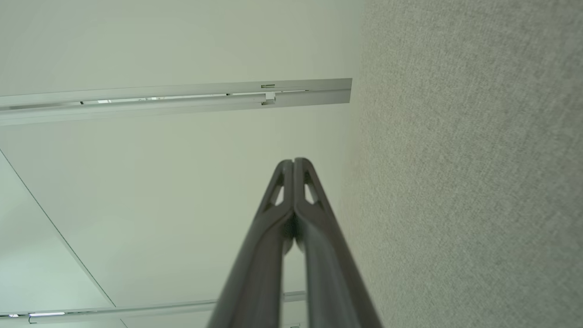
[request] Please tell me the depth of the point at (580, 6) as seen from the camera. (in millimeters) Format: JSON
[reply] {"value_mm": 106}
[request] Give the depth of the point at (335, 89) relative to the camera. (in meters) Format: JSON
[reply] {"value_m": 0.758}
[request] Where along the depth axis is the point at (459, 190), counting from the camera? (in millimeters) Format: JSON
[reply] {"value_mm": 188}
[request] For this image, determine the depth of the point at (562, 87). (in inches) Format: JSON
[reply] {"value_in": 4.7}
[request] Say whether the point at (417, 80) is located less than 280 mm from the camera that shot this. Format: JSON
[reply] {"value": true}
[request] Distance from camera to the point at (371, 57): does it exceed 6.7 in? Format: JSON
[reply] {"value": true}
